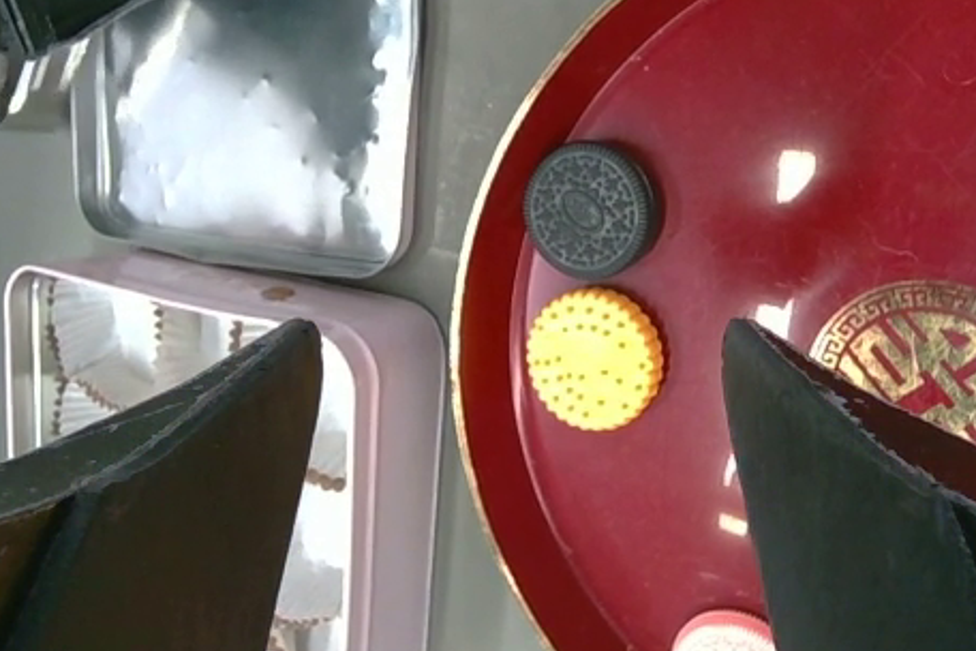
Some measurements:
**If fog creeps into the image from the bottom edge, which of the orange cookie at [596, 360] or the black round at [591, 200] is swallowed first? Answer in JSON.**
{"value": "the orange cookie"}

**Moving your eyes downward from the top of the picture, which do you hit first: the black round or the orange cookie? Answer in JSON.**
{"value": "the black round"}

